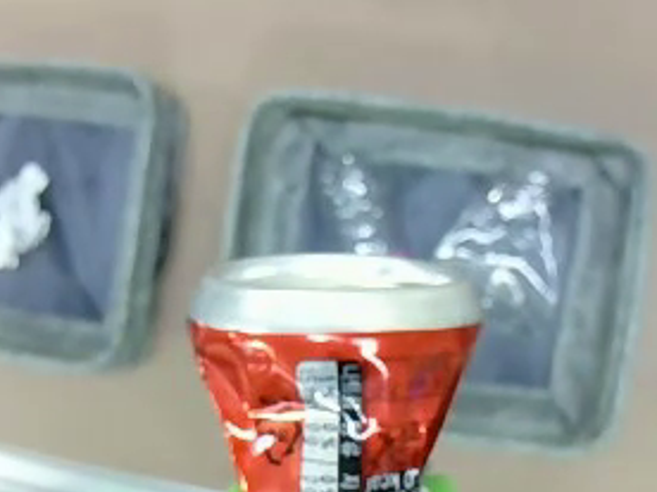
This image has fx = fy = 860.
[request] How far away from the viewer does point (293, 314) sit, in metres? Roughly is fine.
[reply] 0.12 metres
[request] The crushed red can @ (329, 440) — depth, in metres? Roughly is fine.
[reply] 0.12 metres
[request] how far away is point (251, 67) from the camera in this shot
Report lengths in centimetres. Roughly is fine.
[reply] 68 centimetres
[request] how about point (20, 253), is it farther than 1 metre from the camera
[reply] no
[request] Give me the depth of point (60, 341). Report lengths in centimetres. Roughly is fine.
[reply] 68 centimetres
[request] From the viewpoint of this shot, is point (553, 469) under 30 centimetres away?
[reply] no
